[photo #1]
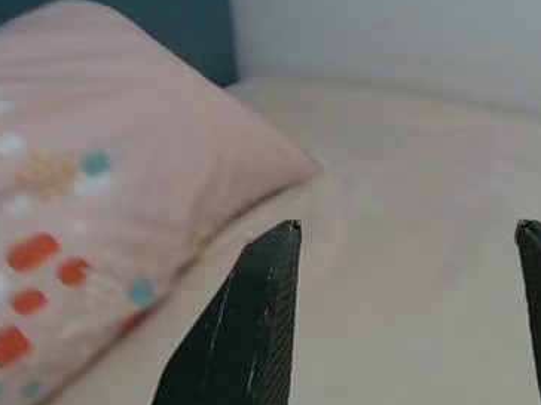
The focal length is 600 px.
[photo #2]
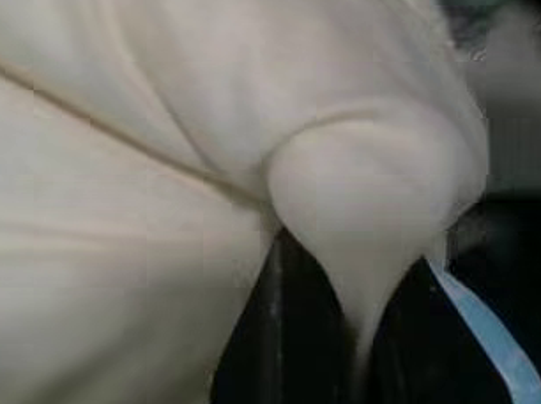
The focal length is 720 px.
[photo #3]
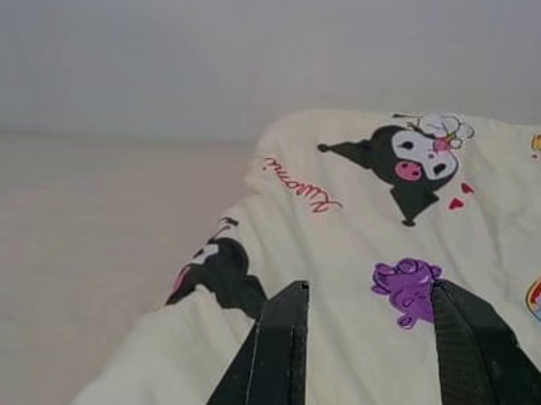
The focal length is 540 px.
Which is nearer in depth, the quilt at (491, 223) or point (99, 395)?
Point (99, 395)
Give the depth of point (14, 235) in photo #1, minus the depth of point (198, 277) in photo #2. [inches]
15.3 inches
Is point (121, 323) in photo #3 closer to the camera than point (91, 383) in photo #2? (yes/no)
No
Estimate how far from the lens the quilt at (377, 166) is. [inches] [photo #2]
3.1 inches
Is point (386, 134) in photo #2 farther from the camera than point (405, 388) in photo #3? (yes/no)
No
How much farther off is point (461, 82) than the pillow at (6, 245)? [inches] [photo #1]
13.5 inches
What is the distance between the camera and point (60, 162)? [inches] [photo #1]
20.8 inches
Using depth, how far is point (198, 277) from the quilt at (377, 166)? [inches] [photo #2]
1.3 inches
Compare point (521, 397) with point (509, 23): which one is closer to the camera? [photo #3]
Point (521, 397)
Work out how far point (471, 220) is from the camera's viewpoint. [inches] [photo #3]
26.9 inches
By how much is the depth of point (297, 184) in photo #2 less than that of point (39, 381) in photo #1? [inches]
15.6 inches
